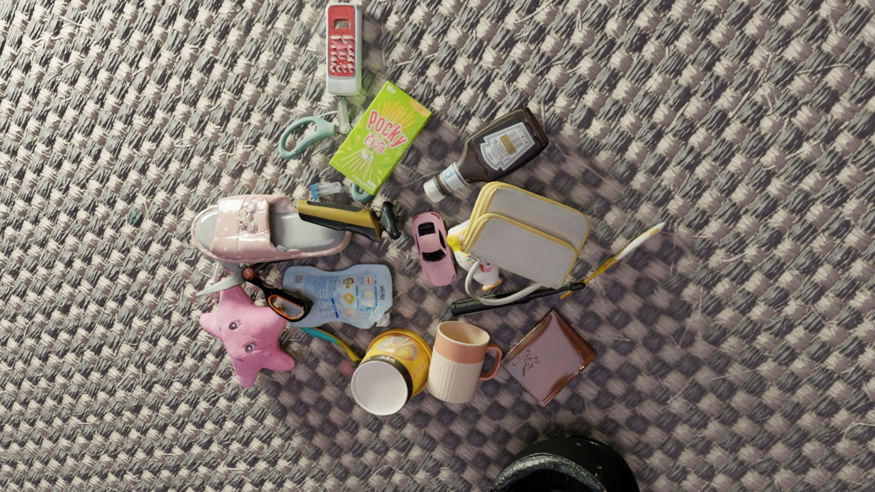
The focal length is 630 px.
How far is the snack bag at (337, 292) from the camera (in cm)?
104.6
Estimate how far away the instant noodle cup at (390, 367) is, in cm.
101.2
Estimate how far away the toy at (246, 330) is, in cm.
107.7
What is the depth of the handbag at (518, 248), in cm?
90.8
